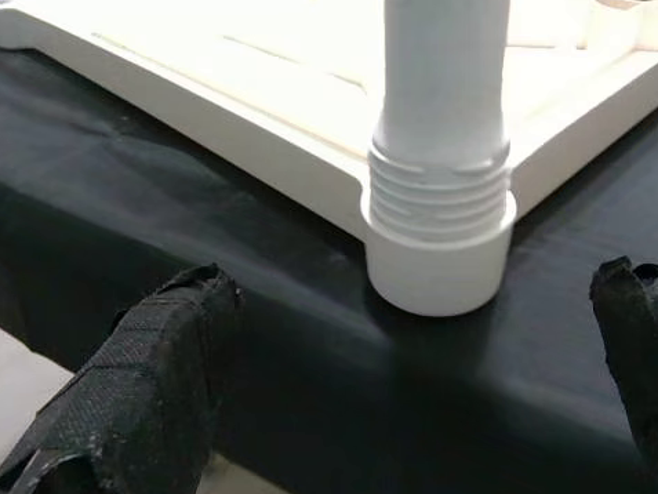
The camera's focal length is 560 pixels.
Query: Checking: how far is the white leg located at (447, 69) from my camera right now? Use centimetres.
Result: Roughly 14.1 cm from the viewpoint.
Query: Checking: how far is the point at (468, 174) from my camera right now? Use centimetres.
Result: Roughly 15.5 cm from the viewpoint.
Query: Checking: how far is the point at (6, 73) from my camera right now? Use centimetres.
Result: Roughly 40.6 cm from the viewpoint.
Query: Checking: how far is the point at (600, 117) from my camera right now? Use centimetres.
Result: Roughly 22.8 cm from the viewpoint.
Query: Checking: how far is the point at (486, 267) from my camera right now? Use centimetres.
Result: Roughly 17.7 cm from the viewpoint.
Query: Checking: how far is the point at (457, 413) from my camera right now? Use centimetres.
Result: Roughly 17.3 cm from the viewpoint.
